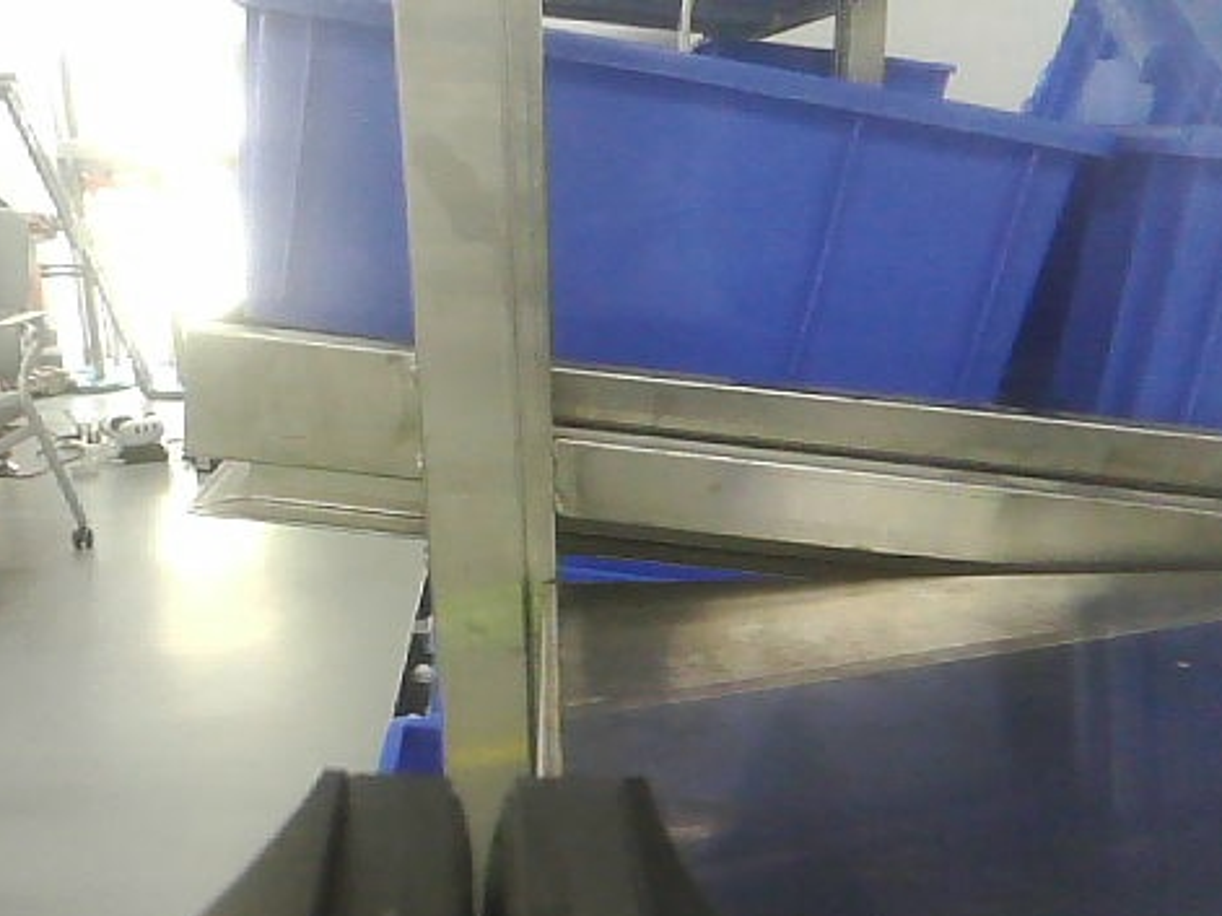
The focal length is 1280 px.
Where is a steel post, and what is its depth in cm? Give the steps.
Location: (478, 390)
Edge pixels: (421, 431), (551, 425)
Size in the image = √((551 - 421)² + (431 - 425)²) = 130 px
True size ≈ 6.2 cm
Depth = focal length × true size / size in the image = 1280 × 6.2 / 130 = 61.0 cm
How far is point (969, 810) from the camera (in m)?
0.427
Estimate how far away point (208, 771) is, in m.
2.090
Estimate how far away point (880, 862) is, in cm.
40.0
